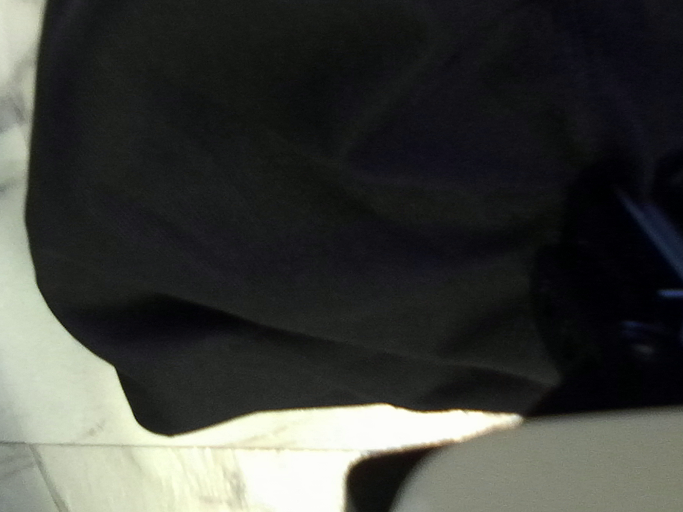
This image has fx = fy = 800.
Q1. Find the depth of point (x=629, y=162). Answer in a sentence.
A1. Point (x=629, y=162) appears at a camera distance of 0.163 meters.

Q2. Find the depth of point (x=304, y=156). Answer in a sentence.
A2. Point (x=304, y=156) appears at a camera distance of 0.183 meters.

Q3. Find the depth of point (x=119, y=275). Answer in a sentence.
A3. Point (x=119, y=275) appears at a camera distance of 0.212 meters.

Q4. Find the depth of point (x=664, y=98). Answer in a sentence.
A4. Point (x=664, y=98) appears at a camera distance of 0.164 meters.

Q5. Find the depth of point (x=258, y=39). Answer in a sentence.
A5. Point (x=258, y=39) appears at a camera distance of 0.171 meters.

